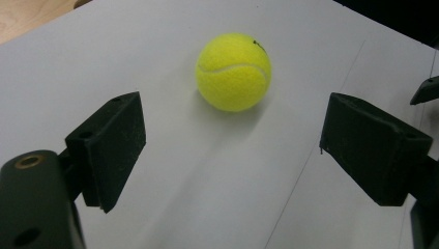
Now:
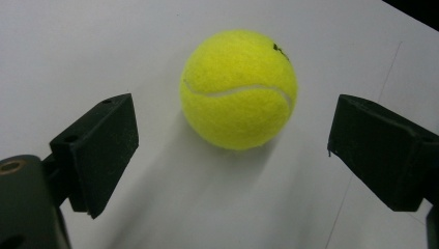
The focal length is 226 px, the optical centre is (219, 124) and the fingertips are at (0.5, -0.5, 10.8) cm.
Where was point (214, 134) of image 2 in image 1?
[218, 97]
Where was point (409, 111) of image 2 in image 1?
[368, 92]
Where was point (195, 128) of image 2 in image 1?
[205, 96]
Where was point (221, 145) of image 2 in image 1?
[222, 108]
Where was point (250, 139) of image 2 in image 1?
[241, 99]
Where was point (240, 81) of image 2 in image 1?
[232, 61]
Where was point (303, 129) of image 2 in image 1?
[284, 103]
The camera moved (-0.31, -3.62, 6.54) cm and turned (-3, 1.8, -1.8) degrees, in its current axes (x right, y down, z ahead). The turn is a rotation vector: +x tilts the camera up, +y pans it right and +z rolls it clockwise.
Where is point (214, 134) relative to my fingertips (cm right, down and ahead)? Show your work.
Same point in image 1: (218, 97)
Lens distortion: small
Without the rotation = (218, 97) rotated by (3, -1.8, 1.8) degrees = (212, 85)
Shift in y = 85 − 134 = -49 px
Pixels from centre = 85 − 124 = -39 px
Depth = (focal length × move down − pixels from centre × move ahead) ÷ shift = (226 × (-3.62) − (-39) × 6.54) ÷ (-49) = (-818.12 − (-255.06)) ÷ (-49) = -563.06 ÷ (-49) = 11.5 cm
Right of the camera = (x − centre x) × depth ÷ focal length = (214 − 219) × 11.5 ÷ 226 = -0.3 cm
Down from the camera = (y − centre y) × depth ÷ focal length = (134 − 124) × 11.5 ÷ 226 = 0.5 cm
From the fingertips = (right, down, depth) − fingertips = (-0.3, 0.5, 11.5) − (0.5, -0.5, 10.8) = (-0.8, 1.0, 0.7) cm
Between the fingers? maybe
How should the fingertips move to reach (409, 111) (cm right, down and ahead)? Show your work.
Same point in image 1: (368, 92)
Lens distortion: small
Without the rotation = (368, 92) rotated by (3, -1.8, 1.8) degrees = (360, 85)
Shift in x = 360 − 409 = -49 px
Pixels from centre = 360 − 219 = 141 px
Depth = (focal length × move right − pixels from centre × move ahead) ÷ shift = (226 × (-0.31) − 141 × 6.54) ÷ (-49) = (-70.06 − 922.14) ÷ (-49) = -992.2 ÷ (-49) = 20.2 cm
Right of the camera ≈ 17.2 cm
Down from the camera ≈ -1.2 cm
From the fingertips = (right, down, depth) − fingertips = (17.2, -1.2, 20.2) − (0.5, -0.5, 10.8) = (16.7, -0.7, 9.4) cm
Between the fingers? no
